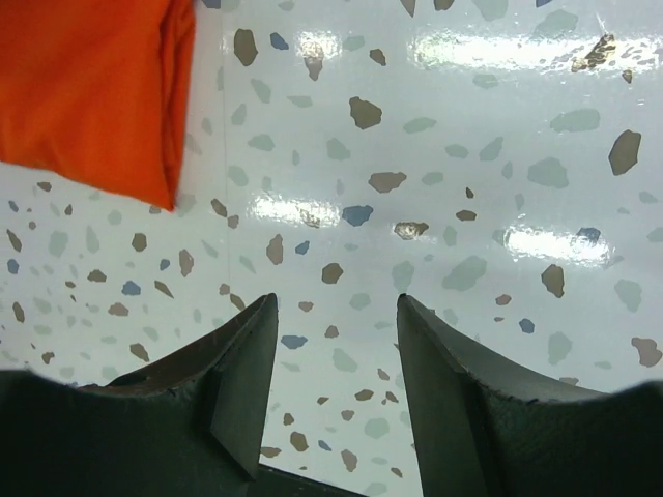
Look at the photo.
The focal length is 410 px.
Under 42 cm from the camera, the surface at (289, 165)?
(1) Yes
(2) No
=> (1)
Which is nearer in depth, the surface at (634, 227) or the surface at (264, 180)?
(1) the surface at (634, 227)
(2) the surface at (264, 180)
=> (1)
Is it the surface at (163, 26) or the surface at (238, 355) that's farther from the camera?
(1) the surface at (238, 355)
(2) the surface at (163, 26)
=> (2)
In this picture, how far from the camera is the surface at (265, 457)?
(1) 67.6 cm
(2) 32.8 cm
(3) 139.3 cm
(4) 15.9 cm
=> (2)
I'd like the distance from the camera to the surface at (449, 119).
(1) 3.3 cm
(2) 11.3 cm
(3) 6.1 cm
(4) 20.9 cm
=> (4)
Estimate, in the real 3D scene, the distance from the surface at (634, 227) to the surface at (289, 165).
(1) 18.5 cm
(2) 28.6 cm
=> (1)
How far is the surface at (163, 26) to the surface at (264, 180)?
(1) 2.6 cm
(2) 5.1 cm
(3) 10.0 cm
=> (3)
